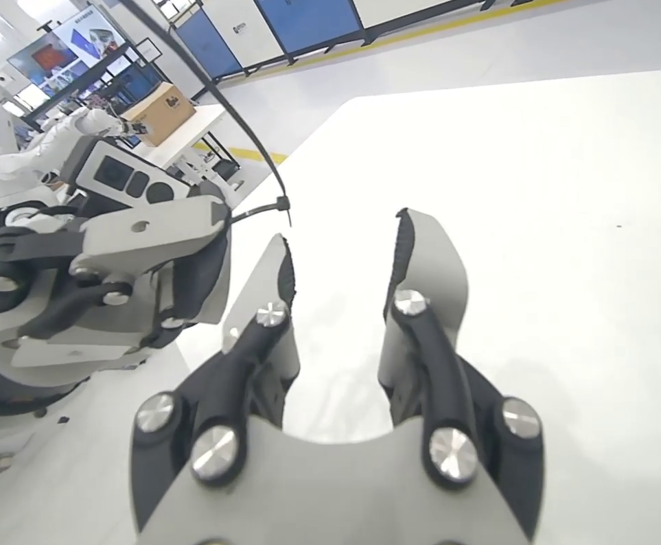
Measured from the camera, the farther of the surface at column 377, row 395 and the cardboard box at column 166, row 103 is the cardboard box at column 166, row 103.
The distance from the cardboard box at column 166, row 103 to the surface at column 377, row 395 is 1.929 meters.
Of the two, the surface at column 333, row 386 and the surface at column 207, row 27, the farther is the surface at column 207, row 27.
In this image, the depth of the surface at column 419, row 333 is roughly 0.081 meters.
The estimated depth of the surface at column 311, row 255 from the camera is 0.424 meters.
